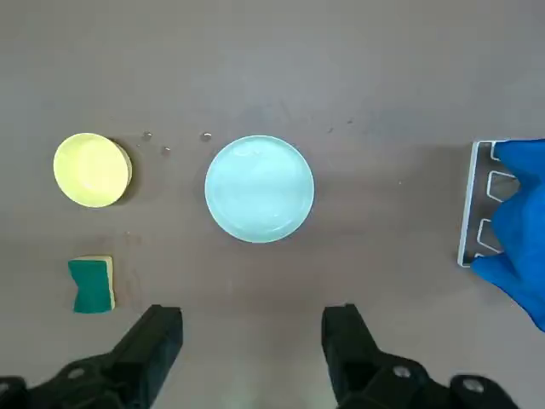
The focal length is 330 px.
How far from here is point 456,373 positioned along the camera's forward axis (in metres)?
0.66

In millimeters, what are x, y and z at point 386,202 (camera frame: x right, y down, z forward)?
(196, -10, 581)

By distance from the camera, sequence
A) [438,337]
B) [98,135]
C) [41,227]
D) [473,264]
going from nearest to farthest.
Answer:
[98,135]
[473,264]
[41,227]
[438,337]

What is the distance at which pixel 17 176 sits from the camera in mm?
571

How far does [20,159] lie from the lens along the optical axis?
22.20 inches

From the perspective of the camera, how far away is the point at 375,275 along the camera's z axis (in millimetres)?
612

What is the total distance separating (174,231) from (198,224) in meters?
0.05

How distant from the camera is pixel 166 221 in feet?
1.93

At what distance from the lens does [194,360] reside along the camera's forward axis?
653mm

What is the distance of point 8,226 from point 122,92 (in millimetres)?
325

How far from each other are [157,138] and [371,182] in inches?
14.72

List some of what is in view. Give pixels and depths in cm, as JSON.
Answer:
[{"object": "small metal rack", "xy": [477, 205], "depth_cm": 57.7}]

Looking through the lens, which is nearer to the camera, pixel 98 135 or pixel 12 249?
pixel 98 135

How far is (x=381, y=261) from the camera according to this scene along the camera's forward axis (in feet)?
1.99

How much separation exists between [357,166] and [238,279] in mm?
297

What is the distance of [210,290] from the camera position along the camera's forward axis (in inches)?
24.33

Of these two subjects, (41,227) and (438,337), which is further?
(438,337)

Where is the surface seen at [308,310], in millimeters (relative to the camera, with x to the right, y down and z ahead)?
(64, 196, 628)
